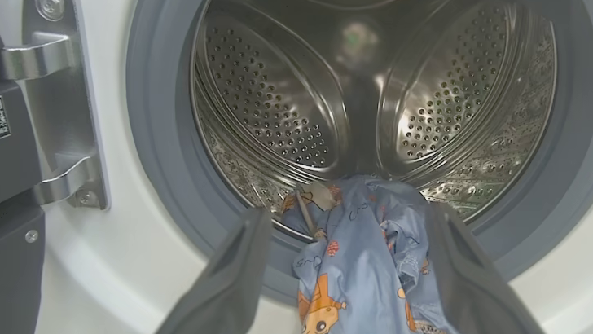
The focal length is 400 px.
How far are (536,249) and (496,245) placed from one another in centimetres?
3.2

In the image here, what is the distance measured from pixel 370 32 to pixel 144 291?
0.43 metres

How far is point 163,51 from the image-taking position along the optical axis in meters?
0.25

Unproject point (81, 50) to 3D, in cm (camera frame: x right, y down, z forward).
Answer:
(-12.4, -6.8, 25.2)

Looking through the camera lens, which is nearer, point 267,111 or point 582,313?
point 582,313

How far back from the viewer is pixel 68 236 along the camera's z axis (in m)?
0.32

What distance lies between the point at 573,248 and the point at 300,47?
44.0 cm

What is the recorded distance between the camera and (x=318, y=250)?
342 millimetres

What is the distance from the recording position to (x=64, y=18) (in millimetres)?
244

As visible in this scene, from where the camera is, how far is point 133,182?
11.79 inches

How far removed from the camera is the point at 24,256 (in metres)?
0.25

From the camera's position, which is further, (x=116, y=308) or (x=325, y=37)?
(x=325, y=37)

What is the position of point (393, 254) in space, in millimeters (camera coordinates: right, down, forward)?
(81, 74, 327)

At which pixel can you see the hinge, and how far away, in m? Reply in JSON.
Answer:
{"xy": [54, 96], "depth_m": 0.264}

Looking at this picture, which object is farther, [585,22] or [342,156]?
[342,156]

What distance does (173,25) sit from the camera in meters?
0.24

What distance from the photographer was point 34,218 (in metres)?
0.25

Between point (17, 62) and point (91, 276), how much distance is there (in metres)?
0.18
